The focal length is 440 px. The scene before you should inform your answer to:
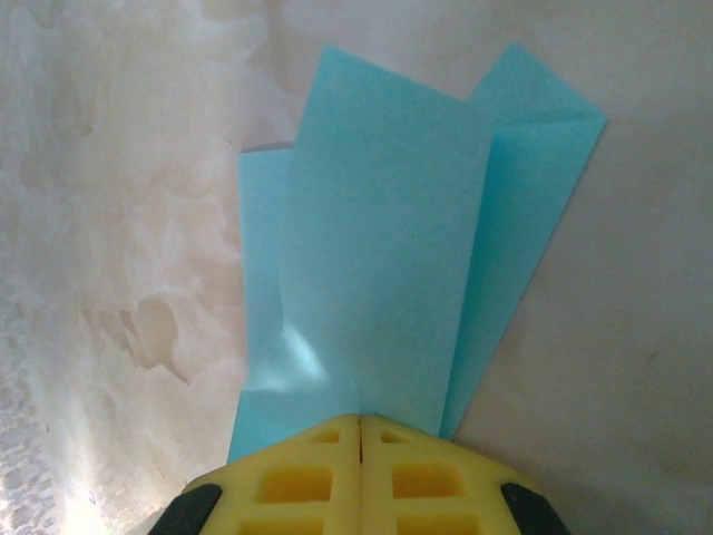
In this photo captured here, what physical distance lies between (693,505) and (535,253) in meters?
0.04

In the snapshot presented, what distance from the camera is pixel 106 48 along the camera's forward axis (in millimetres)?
137

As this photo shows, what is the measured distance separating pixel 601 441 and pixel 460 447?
0.85 inches

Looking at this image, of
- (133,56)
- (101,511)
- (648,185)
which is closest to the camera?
(648,185)

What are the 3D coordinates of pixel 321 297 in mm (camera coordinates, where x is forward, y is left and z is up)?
(93, 8, -5)

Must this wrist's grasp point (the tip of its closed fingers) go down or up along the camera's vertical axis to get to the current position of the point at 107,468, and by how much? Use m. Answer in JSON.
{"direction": "down", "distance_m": 0.053}

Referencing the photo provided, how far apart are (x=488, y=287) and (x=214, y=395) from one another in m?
0.09

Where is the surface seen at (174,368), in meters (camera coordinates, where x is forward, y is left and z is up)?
(0.142, 0.059, -0.031)

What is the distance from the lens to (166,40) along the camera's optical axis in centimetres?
11.7

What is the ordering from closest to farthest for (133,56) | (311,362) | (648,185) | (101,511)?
1. (648,185)
2. (311,362)
3. (133,56)
4. (101,511)

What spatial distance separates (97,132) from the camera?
0.15 meters

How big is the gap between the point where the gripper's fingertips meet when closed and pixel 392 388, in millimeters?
16

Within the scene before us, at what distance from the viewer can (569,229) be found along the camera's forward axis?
2.48 inches

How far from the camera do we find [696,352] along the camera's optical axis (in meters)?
0.06

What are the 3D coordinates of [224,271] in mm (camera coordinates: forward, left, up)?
(117, 35, 0)

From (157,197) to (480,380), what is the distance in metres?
0.11

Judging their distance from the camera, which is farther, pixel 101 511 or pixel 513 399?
pixel 101 511

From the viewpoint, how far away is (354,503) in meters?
0.06

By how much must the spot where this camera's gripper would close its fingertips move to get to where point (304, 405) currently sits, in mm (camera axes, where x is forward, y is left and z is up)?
(10, 13, 4)

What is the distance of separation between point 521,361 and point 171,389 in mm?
119

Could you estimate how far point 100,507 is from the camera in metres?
0.21

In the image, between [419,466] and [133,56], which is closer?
[419,466]

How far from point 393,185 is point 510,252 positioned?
0.02 meters

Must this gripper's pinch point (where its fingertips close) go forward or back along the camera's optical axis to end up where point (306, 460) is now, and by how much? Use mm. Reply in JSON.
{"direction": "back", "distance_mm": 22}

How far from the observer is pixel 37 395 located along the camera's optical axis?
0.25 meters

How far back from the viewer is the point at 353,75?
81mm

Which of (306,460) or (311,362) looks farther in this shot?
(311,362)
